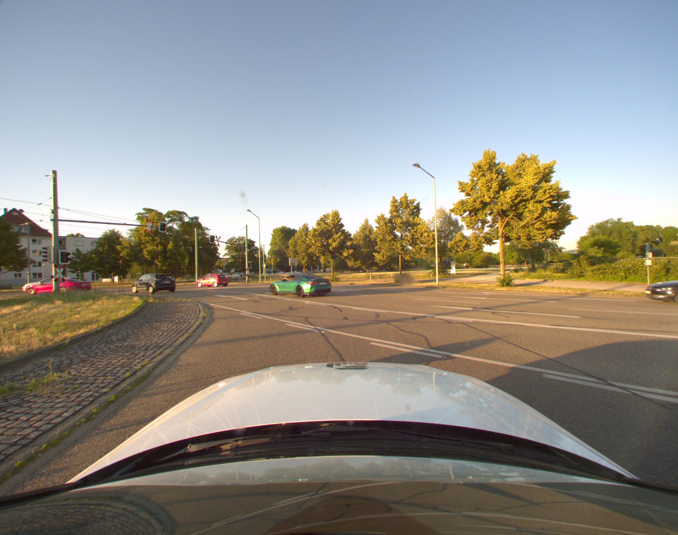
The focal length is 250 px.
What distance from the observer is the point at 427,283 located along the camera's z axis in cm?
2474

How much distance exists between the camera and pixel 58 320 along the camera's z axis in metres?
7.05

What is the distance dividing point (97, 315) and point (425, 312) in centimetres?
1075

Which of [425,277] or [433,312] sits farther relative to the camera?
[425,277]

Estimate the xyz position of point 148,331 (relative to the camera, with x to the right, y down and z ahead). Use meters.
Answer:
(-4.66, 1.56, 6.08)

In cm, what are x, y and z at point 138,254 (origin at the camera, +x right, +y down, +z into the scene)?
(-3206, -185, 3958)

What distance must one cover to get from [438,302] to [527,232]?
1044cm

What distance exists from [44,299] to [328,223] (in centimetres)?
2476

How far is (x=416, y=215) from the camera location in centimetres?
2737

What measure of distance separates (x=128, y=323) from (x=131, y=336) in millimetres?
2229

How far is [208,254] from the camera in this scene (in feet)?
198

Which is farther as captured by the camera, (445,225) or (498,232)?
(445,225)

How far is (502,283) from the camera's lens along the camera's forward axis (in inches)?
745

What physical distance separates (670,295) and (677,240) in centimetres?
9462

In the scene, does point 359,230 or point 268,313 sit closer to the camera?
point 268,313

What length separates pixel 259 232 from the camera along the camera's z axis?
123ft

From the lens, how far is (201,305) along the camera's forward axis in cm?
1158

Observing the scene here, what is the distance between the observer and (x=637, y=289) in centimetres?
1503

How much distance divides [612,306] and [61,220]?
3191 centimetres

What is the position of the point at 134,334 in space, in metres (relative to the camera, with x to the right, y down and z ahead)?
(-4.81, 1.56, 5.85)

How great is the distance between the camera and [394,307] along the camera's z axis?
10212 mm

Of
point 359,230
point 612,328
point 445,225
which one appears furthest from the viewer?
point 359,230

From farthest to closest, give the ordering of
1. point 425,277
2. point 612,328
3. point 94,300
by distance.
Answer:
1. point 425,277
2. point 94,300
3. point 612,328
